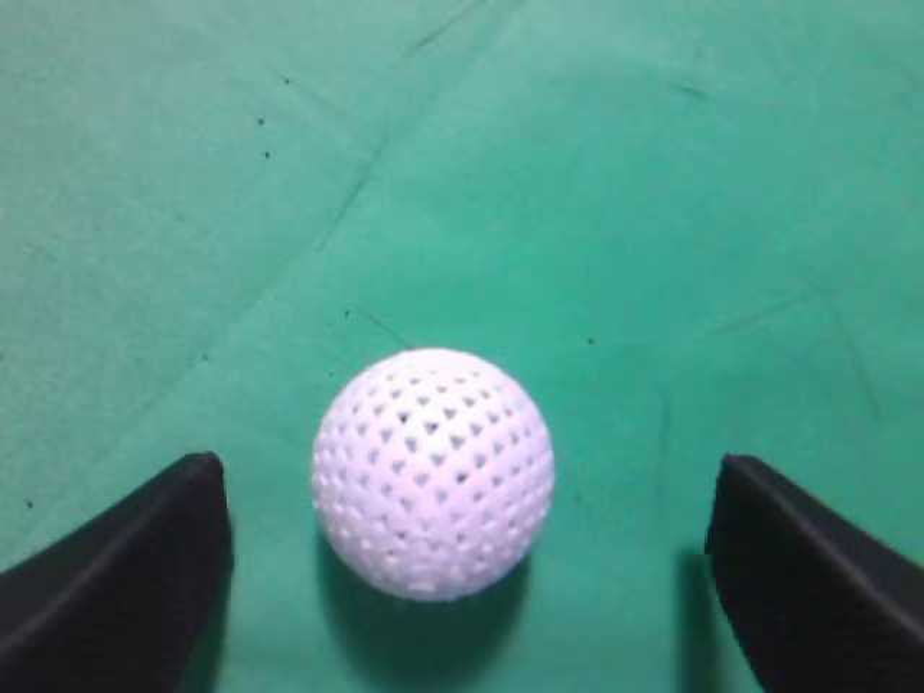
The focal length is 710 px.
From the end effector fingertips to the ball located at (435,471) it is 2.4cm.
